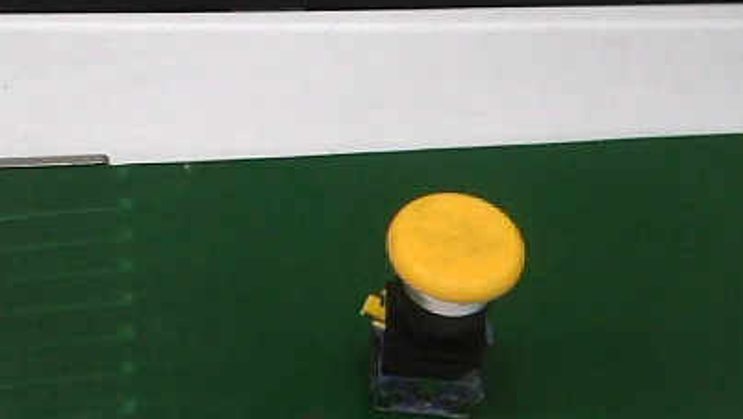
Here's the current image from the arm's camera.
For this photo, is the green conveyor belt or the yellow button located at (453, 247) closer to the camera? the yellow button
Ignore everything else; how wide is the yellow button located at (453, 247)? roughly 0.038m
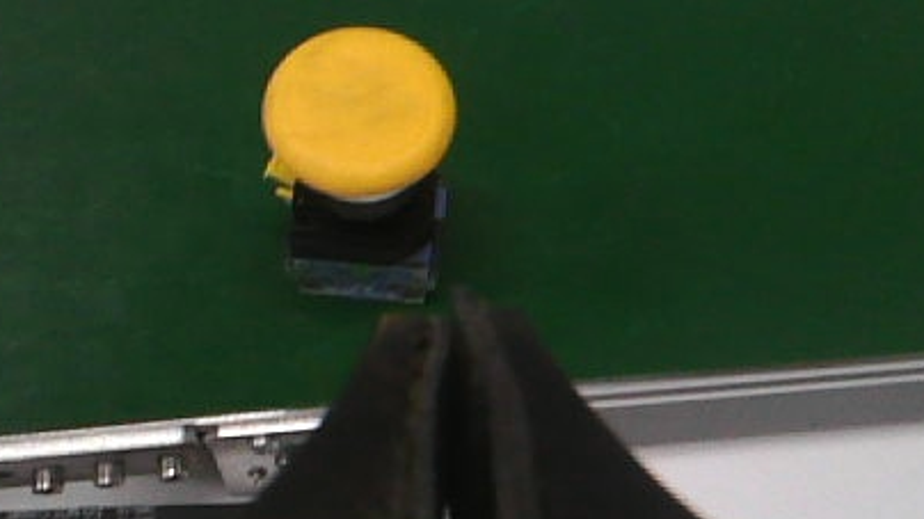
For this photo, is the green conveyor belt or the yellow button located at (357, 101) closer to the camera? the yellow button
